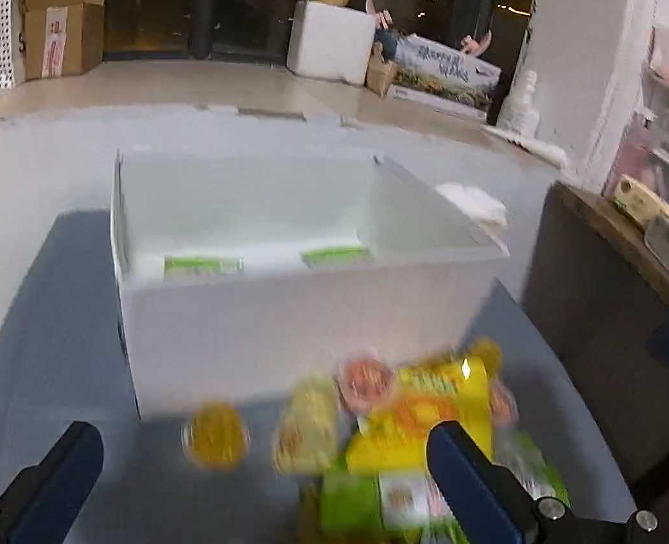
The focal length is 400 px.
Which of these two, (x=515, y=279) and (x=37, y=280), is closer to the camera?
(x=37, y=280)

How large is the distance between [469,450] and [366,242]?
396 mm

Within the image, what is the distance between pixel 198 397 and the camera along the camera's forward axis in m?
0.242

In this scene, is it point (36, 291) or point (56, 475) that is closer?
point (56, 475)

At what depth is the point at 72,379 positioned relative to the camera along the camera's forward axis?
236 mm

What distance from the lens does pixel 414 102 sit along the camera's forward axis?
2.732 ft

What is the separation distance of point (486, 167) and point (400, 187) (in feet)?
0.972

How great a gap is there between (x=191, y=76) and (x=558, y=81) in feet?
2.527

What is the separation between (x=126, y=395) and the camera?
0.241m

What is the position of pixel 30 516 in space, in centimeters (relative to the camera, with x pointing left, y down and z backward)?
(5.9, 4.8, -4.9)

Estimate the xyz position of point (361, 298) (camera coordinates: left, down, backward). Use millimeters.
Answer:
(-17, 16, -249)

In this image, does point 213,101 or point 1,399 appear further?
point 213,101

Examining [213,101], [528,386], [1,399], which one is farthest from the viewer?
[213,101]

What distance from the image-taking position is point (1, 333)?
0.806 ft

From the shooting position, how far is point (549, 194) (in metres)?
0.709

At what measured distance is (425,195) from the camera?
1.257 feet

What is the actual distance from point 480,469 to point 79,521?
22.0 cm

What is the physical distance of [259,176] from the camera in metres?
0.386

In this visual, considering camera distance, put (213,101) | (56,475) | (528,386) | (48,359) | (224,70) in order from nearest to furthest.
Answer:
(56,475)
(48,359)
(528,386)
(213,101)
(224,70)

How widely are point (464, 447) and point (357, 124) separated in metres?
0.493

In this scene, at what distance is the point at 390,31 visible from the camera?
0.756 meters

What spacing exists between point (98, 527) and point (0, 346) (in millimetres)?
183

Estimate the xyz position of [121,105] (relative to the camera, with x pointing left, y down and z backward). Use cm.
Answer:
(24.9, -21.2, -40.2)
